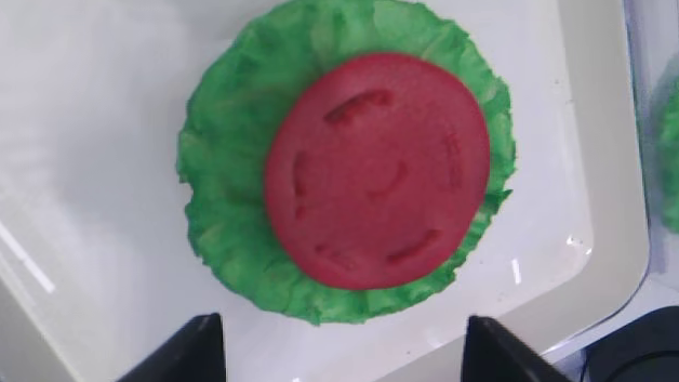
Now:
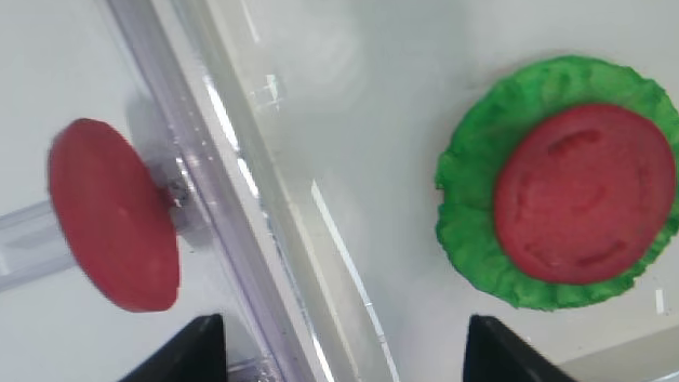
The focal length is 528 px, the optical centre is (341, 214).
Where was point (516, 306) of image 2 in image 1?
[316, 323]
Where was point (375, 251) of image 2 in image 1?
[122, 273]
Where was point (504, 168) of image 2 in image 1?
[273, 147]
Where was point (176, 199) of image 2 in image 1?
out of view
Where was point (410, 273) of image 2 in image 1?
[179, 296]
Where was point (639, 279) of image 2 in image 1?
[461, 270]
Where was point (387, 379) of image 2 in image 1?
out of view
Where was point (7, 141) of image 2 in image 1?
out of view
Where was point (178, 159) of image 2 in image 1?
out of view
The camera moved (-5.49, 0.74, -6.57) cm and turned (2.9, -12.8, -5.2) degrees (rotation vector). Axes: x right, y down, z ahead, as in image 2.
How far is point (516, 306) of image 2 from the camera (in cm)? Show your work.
Match in image 1: (316, 323)
Lens distortion: small
With the camera's turn undone = (316, 323) rotated by (-2.9, 12.8, 5.2) degrees = (424, 355)
Parallax in x = 424 − 516 = -92 px
Pixels from centre = 424 − 341 = 83 px
Depth = (focal length × move right − pixels from centre × move ahead) / parallax = (528 × (-5.49) − 83 × (-6.57)) / (-92) = (-2898.72 − (-545.31)) / (-92) = -2353.41 / (-92) = 25.6 cm
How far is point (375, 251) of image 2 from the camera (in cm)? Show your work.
Match in image 1: (122, 273)
Lens distortion: small
With the camera's turn undone = (122, 273) rotated by (-2.9, 12.8, 5.2) degrees = (244, 282)
Parallax in x = 244 − 375 = -131 px
Pixels from centre = 244 − 341 = -97 px
Depth = (focal length × move right − pixels from centre × move ahead) / parallax = (528 × (-5.49) − (-97) × (-6.57)) / (-131) = (-2898.72 − 637.29) / (-131) = -3536.01 / (-131) = 27.0 cm
